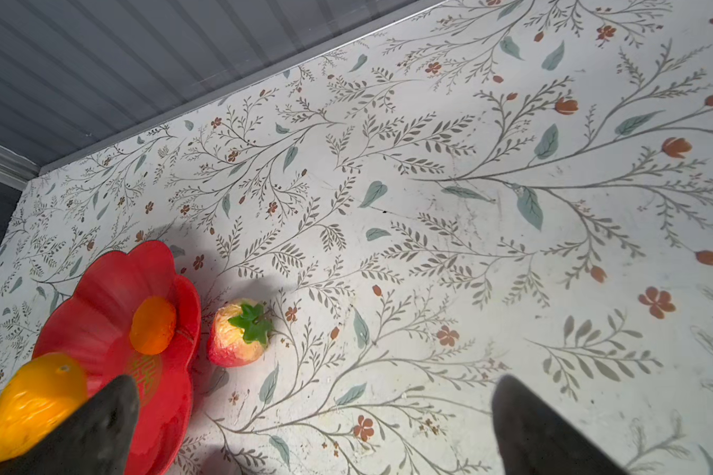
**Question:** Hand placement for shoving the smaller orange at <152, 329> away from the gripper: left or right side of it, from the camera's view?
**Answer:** right

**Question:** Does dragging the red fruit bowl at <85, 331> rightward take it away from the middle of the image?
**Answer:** no

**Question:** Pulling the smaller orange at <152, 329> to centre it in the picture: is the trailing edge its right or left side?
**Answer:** left

